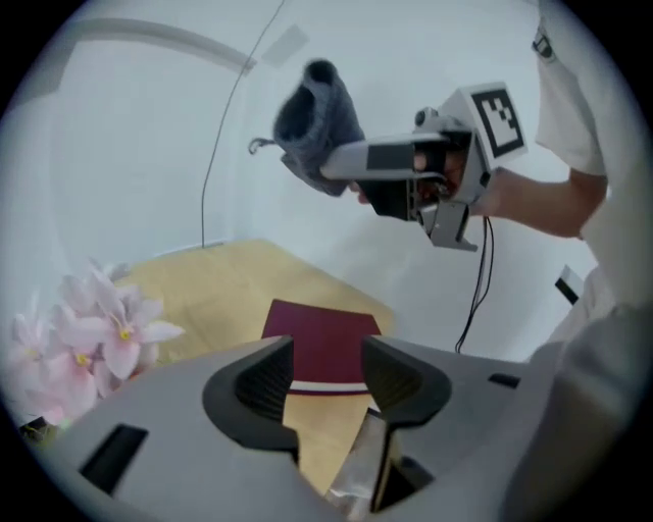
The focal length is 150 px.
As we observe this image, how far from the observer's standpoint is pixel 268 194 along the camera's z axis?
0.588m

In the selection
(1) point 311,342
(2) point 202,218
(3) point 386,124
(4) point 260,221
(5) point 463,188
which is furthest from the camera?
(4) point 260,221

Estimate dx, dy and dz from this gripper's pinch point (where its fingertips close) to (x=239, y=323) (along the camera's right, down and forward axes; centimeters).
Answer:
(-17.7, 6.8, 15.1)

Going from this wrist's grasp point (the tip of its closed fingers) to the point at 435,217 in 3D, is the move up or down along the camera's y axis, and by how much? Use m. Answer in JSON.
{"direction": "up", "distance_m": 0.093}

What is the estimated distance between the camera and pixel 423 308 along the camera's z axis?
407mm

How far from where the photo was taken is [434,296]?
38.6cm

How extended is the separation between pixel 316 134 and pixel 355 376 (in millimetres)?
298

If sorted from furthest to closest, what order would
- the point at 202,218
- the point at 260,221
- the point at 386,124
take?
1. the point at 260,221
2. the point at 202,218
3. the point at 386,124

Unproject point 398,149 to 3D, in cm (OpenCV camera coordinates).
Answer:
(5.5, -8.7, 9.8)

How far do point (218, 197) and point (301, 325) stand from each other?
0.623 metres

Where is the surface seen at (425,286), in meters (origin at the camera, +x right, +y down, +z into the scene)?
(0.283, 0.075, 0.393)

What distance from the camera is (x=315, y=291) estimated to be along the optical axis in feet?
1.427

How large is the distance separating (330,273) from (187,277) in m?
0.435

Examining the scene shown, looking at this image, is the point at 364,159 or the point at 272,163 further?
the point at 272,163

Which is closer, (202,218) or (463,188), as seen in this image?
(463,188)

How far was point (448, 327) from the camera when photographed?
37.7cm

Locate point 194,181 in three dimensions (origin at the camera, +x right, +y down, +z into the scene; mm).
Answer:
(-497, -296, 434)

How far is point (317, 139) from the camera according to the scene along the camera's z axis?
10.5 cm

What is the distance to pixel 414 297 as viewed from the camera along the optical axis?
416mm

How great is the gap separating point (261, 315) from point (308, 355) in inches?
5.66

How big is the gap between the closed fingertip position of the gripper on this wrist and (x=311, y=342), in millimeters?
149

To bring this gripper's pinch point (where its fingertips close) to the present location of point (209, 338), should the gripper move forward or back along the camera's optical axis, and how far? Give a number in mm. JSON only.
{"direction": "forward", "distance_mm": 100}

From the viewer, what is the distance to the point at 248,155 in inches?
21.36

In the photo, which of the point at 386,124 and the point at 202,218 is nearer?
the point at 386,124

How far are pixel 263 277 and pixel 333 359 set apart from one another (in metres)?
0.295

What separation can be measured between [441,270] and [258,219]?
2.372ft

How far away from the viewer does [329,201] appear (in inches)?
18.60
